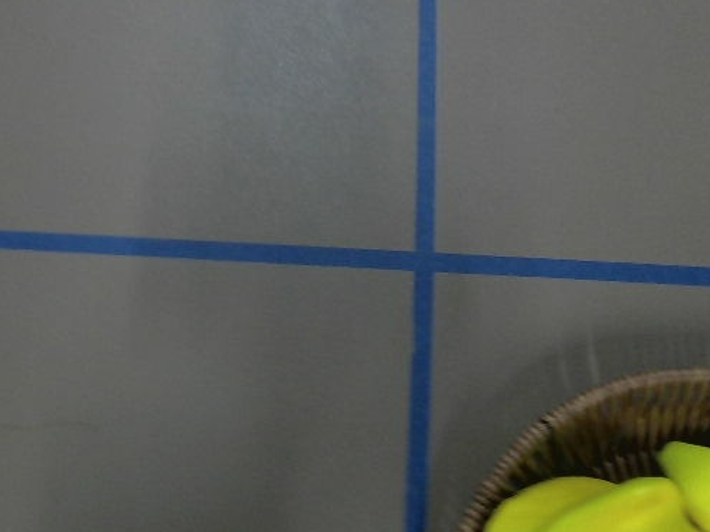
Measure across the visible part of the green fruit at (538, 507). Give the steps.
True size ≈ 1.6 cm
Opposite edges: (524, 488), (548, 521)
Size in the image = √((548 − 524)² + (521 − 488)²) = 41 px
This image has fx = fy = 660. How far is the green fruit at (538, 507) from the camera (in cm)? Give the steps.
Distance from the camera = focal length × true size ÷ size in the image = 660 × 1.6 ÷ 41 = 25.8 cm
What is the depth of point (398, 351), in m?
0.331
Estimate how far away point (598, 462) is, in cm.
30.6
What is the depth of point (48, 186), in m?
0.355
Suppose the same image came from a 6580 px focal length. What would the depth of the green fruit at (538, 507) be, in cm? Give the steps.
Distance from the camera = focal length × true size ÷ size in the image = 6580 × 1.6 ÷ 41 = 256.8 cm
